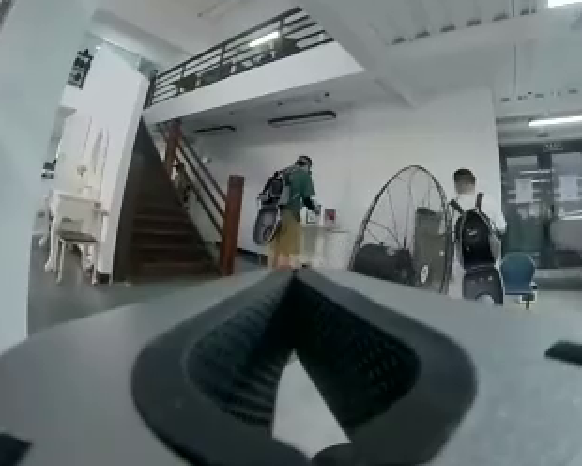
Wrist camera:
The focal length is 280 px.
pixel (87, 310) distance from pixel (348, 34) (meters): 2.97
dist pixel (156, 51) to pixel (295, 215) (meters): 6.40
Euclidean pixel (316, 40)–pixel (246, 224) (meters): 3.37
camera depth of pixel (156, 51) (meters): 5.99
